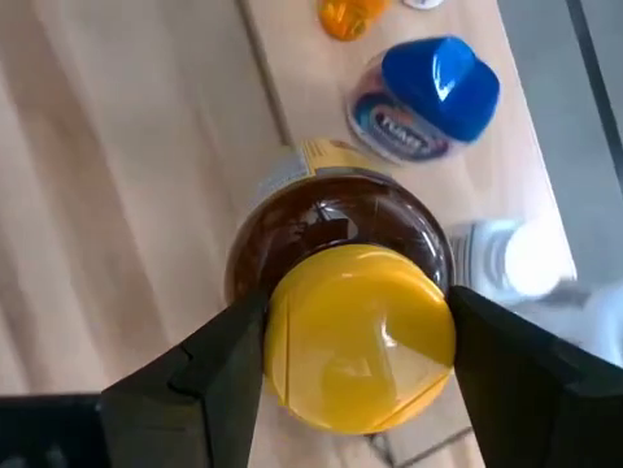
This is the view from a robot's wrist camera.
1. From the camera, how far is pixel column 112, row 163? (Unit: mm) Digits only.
288
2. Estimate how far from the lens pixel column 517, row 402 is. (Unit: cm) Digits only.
7.1
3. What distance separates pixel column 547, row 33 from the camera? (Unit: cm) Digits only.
133.2
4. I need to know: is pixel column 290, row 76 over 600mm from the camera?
No.
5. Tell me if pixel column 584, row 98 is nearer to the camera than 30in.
No.
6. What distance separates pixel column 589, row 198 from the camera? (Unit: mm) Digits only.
1331
